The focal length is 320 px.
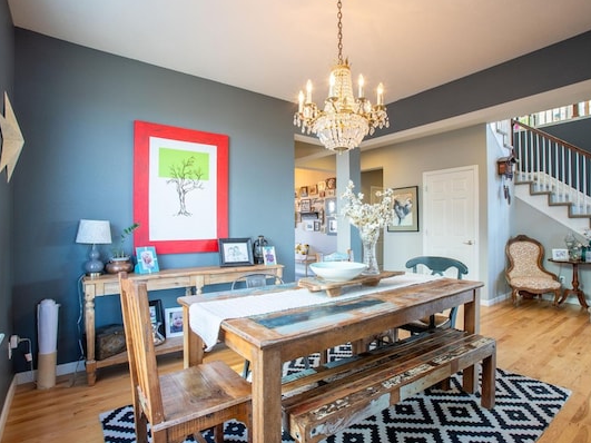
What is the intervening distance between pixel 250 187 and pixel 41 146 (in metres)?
1.85

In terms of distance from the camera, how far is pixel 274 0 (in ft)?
7.30

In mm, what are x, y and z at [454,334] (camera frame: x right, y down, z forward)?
(1068, 757, 2146)

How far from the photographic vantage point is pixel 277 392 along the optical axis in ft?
4.10

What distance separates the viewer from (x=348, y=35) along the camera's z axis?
2.62 m

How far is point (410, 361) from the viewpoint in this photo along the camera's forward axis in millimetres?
1746

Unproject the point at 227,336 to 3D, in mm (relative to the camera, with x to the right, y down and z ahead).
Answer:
(-315, 534, 1497)

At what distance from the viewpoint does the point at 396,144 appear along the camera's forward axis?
19.2ft

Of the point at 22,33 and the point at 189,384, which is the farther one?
the point at 22,33

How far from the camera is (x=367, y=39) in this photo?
8.80ft

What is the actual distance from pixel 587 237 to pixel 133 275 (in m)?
5.83

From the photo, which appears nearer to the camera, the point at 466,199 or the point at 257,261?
the point at 257,261

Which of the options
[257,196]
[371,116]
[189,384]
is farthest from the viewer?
[257,196]

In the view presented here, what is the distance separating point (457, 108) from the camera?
351 cm

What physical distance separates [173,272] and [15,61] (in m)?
2.01

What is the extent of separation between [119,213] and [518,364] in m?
3.69

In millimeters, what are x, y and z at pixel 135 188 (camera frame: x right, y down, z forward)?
(-1449, -297, 2940)

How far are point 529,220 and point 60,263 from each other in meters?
6.21

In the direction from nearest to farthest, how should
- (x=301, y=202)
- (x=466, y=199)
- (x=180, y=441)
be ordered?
(x=180, y=441) < (x=466, y=199) < (x=301, y=202)

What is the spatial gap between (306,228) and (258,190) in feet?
16.3

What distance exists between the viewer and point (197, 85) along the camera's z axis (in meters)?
3.34

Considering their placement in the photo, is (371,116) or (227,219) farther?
(227,219)

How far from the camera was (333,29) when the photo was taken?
2550 mm
